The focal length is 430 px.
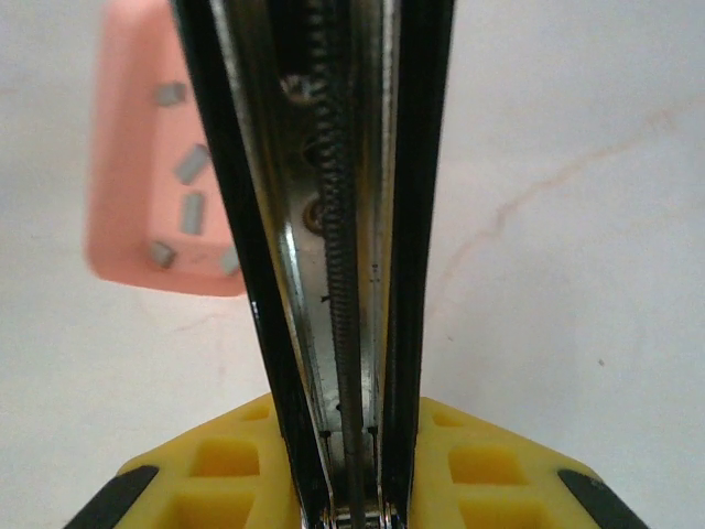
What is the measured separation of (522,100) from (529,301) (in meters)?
0.097

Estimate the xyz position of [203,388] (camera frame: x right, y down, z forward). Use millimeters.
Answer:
(-95, 80, 279)

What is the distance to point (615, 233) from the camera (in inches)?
7.64

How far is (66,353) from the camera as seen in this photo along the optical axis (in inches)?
12.93

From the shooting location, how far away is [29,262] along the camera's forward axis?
0.346 meters

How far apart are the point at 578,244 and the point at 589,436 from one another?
3.50 inches

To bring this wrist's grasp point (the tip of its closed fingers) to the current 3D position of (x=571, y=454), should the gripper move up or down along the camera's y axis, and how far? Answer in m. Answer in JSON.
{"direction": "down", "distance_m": 0.055}

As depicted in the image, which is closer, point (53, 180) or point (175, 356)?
point (175, 356)

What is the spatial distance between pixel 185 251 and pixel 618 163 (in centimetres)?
24.9

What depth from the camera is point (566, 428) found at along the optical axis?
201 mm

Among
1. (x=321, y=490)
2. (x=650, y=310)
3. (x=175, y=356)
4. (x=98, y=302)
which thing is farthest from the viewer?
(x=98, y=302)

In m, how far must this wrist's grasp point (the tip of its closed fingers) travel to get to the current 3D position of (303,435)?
0.028

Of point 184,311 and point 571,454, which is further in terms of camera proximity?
point 184,311

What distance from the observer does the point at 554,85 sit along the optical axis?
204 mm

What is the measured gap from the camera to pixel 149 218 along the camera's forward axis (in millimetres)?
293

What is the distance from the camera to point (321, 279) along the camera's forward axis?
0.189 ft

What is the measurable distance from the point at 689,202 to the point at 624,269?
0.038 m

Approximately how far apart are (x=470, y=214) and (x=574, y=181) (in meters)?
0.049

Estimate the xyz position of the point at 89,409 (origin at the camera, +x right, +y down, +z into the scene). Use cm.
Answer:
(-19.3, 10.7, 31.8)

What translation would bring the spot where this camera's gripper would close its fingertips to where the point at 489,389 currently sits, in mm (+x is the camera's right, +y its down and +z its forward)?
(68, 28, 120)

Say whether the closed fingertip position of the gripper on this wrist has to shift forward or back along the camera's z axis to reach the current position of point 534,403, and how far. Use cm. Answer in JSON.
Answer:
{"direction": "forward", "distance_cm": 11.2}

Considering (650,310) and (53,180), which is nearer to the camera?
(650,310)

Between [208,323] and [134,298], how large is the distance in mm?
67

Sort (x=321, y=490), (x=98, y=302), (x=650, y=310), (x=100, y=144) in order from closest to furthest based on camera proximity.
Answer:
(x=321, y=490), (x=650, y=310), (x=100, y=144), (x=98, y=302)

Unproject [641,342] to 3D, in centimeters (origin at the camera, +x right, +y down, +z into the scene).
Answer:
(12.9, 3.4, 19.0)

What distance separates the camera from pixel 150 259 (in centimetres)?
29.0

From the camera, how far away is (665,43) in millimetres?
187
